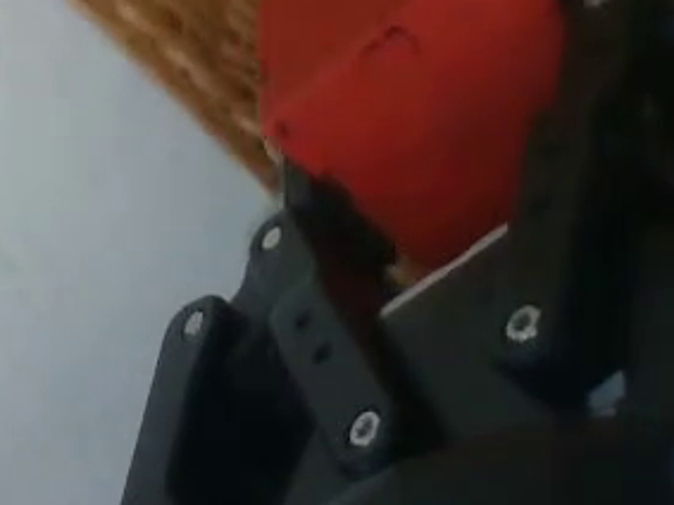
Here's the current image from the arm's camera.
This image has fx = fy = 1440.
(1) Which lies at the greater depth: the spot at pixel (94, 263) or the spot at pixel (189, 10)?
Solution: The spot at pixel (94, 263)
